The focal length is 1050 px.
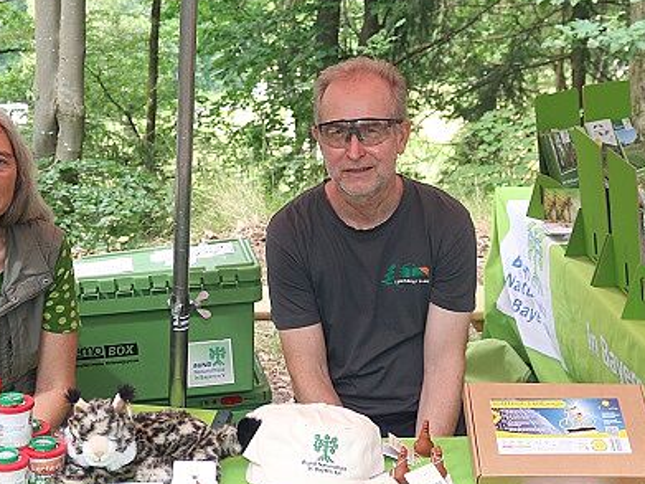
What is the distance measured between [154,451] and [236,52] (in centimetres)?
777

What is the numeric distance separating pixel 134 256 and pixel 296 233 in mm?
911

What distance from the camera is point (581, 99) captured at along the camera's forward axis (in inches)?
125

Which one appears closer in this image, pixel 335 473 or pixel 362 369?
pixel 335 473

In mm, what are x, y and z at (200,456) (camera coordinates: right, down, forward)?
(-217, 380, 1843)

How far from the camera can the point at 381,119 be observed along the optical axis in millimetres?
2405

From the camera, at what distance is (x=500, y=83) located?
9436 millimetres

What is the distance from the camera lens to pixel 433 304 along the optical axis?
2.60 meters

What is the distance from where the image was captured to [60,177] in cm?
753

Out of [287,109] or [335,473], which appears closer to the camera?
[335,473]

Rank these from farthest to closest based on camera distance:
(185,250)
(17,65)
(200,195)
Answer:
(17,65)
(200,195)
(185,250)

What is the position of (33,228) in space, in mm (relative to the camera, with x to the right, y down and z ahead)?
(-652, -30, 2317)

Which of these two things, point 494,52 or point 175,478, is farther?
point 494,52

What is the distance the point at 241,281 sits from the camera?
10.2 ft

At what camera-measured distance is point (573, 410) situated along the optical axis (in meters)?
1.99

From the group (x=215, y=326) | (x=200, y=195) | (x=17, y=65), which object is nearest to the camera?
(x=215, y=326)

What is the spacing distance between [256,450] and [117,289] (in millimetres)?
1316

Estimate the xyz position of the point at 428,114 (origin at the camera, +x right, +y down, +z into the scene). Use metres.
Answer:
(0.93, -1.15, 9.77)

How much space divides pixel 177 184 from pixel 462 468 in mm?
799

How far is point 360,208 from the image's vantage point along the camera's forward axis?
2583 mm

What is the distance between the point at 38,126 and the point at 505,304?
476 centimetres

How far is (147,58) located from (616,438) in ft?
31.9

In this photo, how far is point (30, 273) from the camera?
2.27 metres
